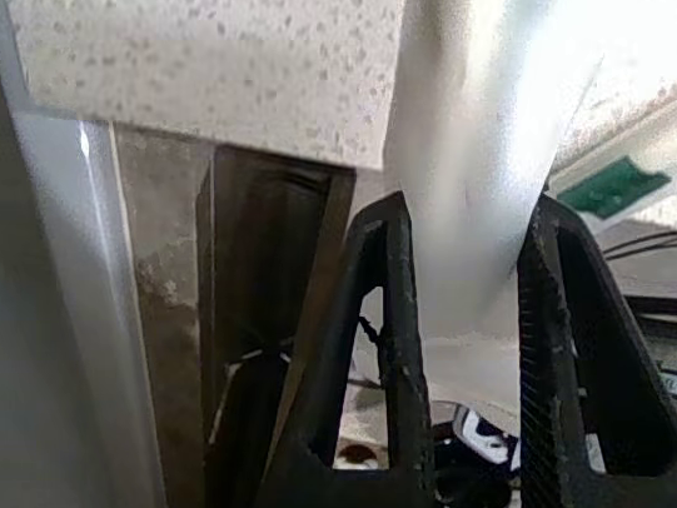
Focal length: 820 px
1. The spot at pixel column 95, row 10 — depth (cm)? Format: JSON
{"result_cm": 24.6}
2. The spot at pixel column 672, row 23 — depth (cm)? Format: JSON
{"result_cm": 22.2}
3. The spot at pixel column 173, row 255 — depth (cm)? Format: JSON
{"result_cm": 67.4}
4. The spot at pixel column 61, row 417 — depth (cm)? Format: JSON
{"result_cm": 85.4}
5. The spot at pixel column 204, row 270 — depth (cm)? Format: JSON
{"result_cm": 70.2}
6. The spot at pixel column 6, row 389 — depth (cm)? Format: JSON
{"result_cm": 83.0}
